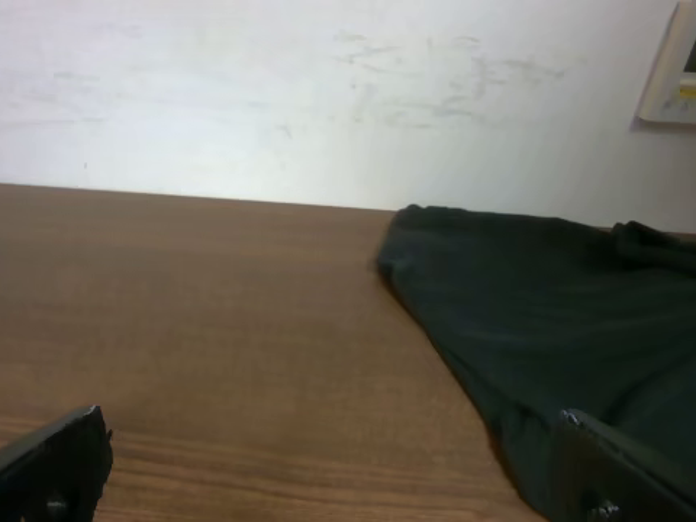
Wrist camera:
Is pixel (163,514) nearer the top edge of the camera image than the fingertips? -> No.
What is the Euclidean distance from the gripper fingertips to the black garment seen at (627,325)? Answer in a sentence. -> It measures 386 millimetres.
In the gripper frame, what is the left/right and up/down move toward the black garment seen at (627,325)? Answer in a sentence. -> The gripper should go 247 millimetres right and 140 millimetres down.
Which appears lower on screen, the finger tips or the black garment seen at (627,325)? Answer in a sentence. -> In the 2D image, the finger tips appear lower than the black garment seen at (627,325).
